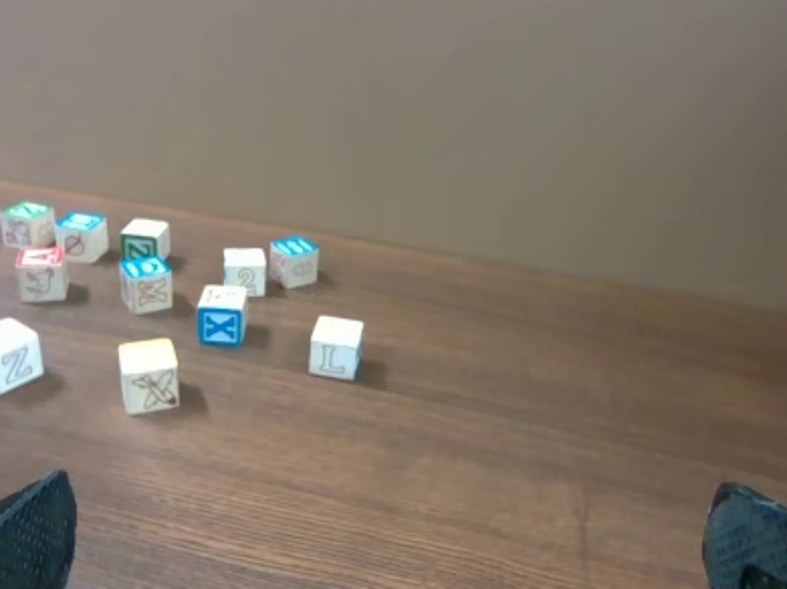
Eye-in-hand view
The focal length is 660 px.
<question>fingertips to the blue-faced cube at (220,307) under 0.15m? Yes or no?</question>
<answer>No</answer>
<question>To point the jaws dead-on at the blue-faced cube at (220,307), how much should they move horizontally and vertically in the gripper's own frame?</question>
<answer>0.117m to the left / 0.133m down</answer>
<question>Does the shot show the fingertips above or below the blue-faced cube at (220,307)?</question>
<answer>Below</answer>
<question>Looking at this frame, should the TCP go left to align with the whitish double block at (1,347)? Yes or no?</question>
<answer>Yes</answer>
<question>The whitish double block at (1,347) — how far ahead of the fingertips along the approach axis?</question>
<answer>0.246m</answer>
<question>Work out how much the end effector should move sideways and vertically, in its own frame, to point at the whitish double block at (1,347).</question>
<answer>0.224m to the left / 0.121m down</answer>
